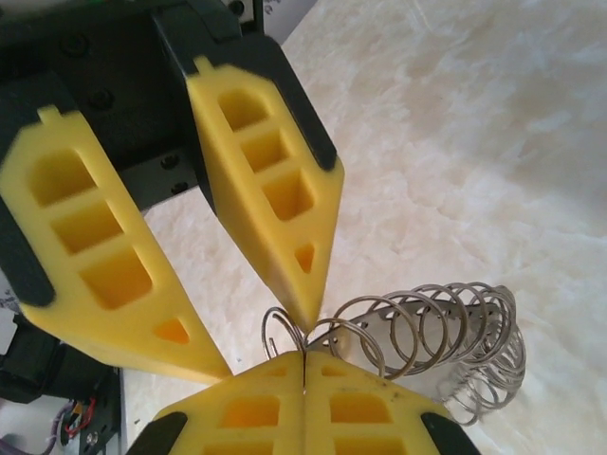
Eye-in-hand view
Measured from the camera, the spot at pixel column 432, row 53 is 368 millimetres away.
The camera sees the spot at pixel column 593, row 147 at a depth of 227 millimetres.
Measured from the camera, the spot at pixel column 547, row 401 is 185 millimetres away.
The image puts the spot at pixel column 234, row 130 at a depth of 95 millimetres.
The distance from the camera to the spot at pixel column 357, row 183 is 353 millimetres.
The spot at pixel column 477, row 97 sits 305 millimetres from the camera.
